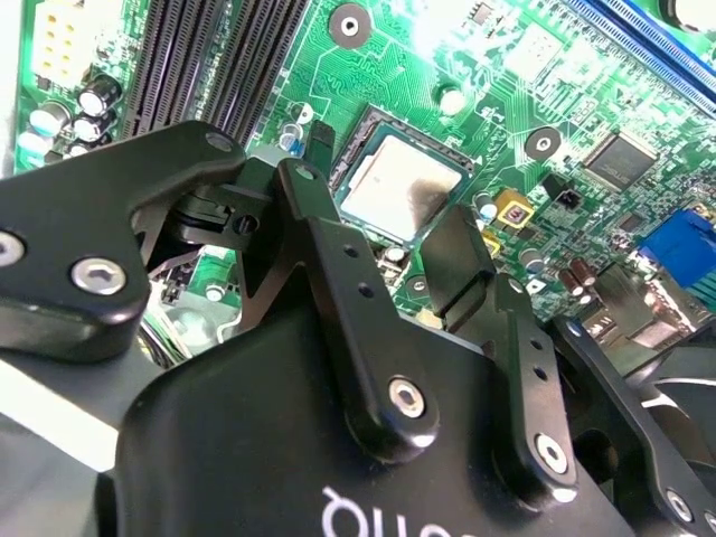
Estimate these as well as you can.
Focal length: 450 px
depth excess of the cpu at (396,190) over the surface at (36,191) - 8.5 cm
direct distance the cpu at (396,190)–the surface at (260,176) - 5.6 cm
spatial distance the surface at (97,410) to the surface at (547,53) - 14.4 cm
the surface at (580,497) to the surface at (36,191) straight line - 10.6 cm
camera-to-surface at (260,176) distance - 11.2 cm
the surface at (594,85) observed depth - 13.8 cm
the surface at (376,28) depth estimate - 12.6 cm
